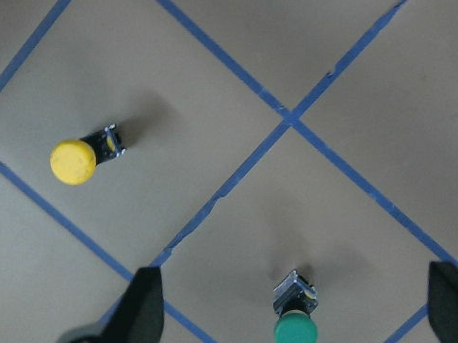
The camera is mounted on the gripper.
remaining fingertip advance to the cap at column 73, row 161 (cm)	21
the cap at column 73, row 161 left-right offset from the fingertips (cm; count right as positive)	-17
